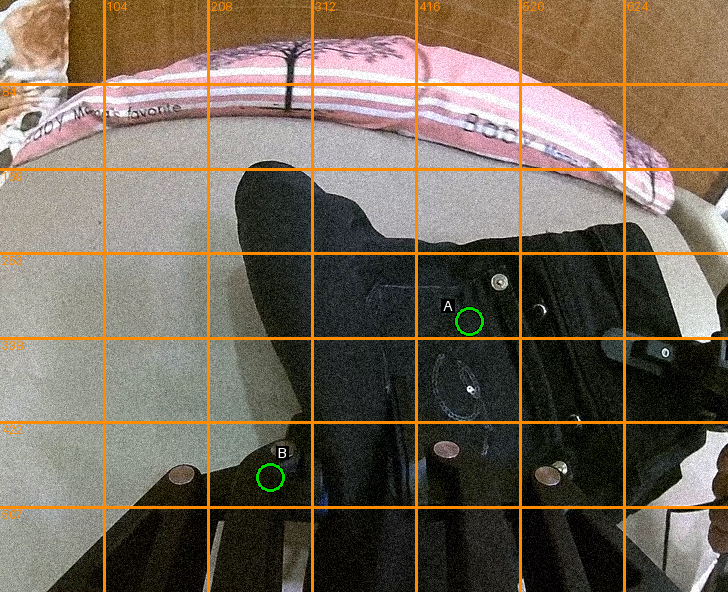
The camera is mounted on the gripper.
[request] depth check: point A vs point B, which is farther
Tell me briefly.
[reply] Point A, by depth.
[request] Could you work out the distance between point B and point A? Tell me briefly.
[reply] About 4.7 in.
